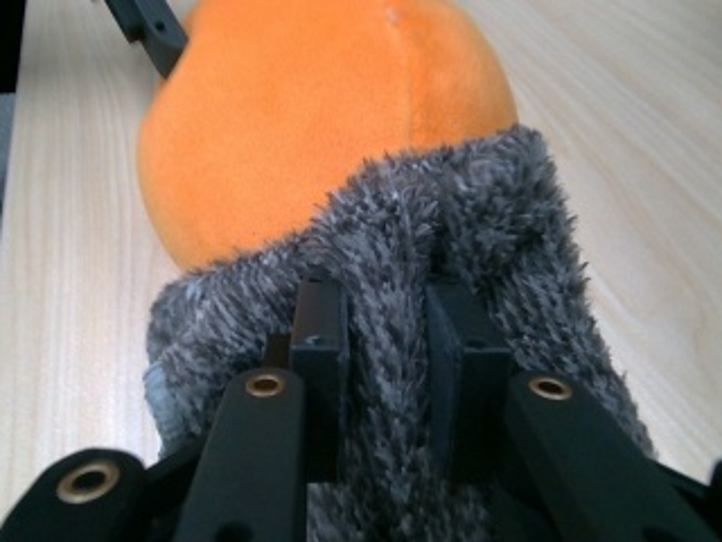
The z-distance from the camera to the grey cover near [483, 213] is 0.088m.
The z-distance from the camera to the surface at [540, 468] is 0.056m.
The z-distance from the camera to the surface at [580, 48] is 0.287m.
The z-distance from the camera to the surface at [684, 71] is 0.271m.
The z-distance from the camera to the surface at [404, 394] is 0.079m.
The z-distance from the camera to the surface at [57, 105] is 0.272m.
